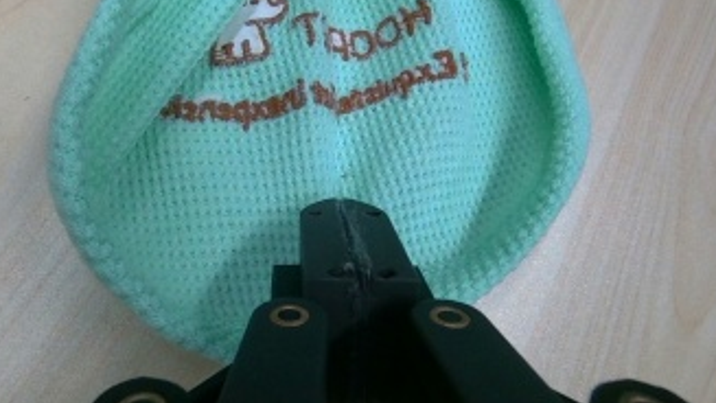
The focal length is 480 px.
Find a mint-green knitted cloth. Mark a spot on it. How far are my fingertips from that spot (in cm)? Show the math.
Where the fingertips would meet: pixel (338, 241), depth: about 11.4 cm
Mint-green knitted cloth: pixel (292, 77), depth: about 10.2 cm
Forward = object depth - fingertip depth = 10.2 - 11.4 = -1.2 cm
Right of the fingertips: about -1.1 cm
Down from the fingertips: about -3.6 cm
Distance = sqrt(forward^2 + right^2 + down^2) = sqrt((-1.2)^2 + (-1.1)^2 + (-3.6)^2) = 4.0 cm
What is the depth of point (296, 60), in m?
0.103
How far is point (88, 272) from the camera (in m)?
0.104
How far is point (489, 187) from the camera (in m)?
0.109
